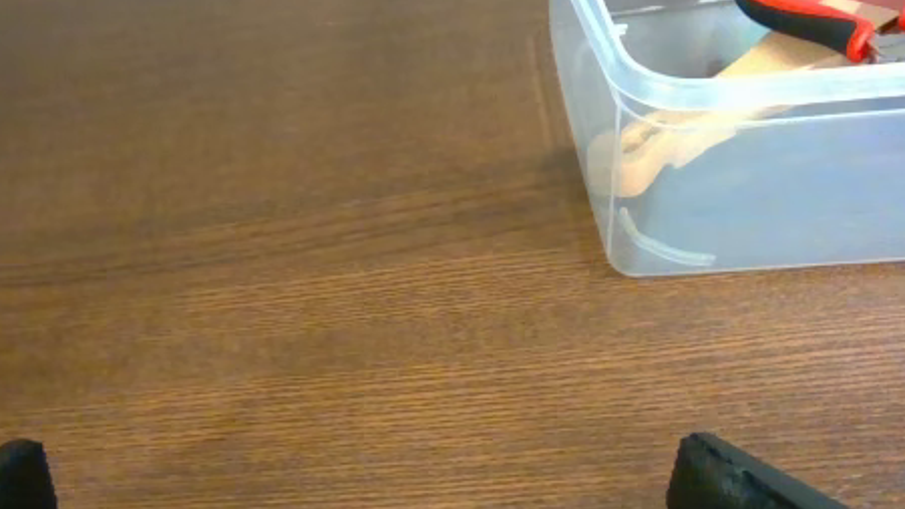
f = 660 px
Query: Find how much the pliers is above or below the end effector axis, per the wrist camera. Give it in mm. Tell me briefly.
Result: Go 39 millimeters up.
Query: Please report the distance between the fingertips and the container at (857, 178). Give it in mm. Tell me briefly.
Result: The gap is 175 millimeters.
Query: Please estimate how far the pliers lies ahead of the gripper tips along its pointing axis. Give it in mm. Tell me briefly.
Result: The pliers: 202 millimeters.
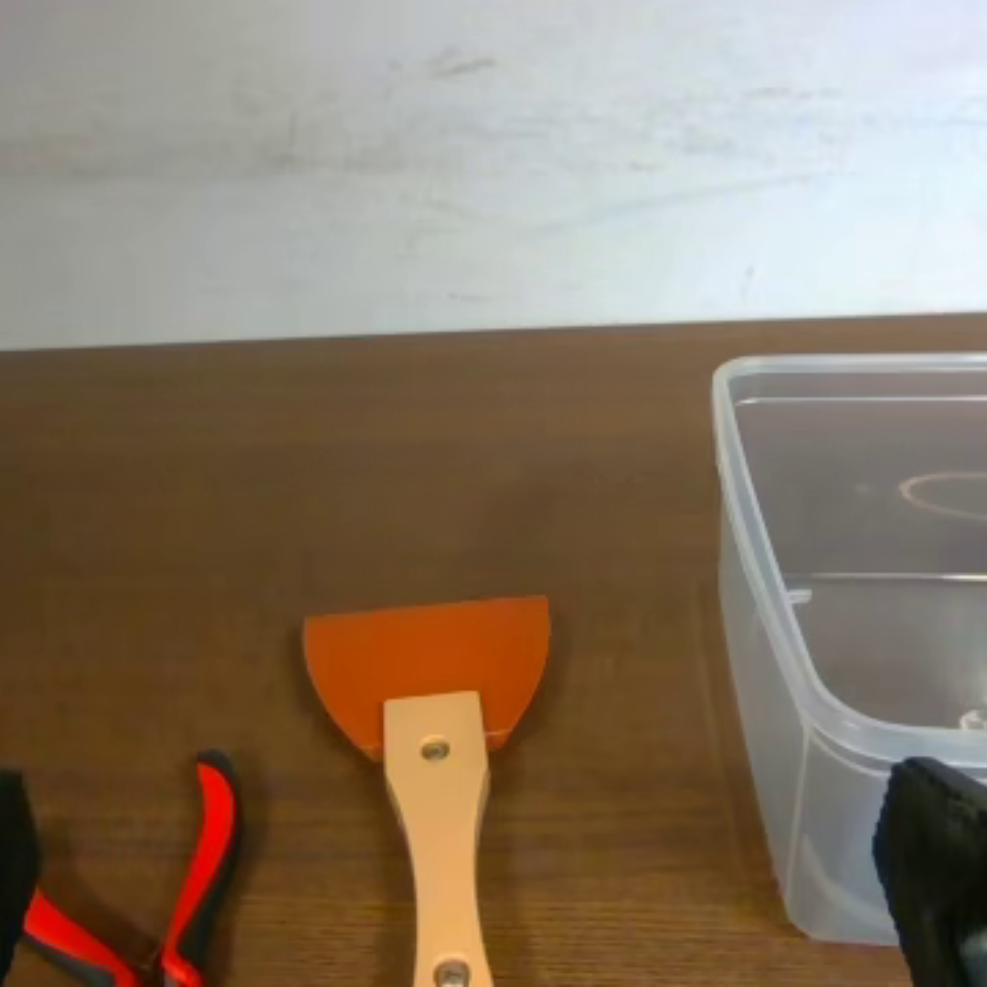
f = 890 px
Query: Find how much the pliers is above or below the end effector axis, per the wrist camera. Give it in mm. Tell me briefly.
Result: Go 152 millimeters down.
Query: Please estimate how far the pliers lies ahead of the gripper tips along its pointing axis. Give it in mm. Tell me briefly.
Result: The pliers: 101 millimeters.
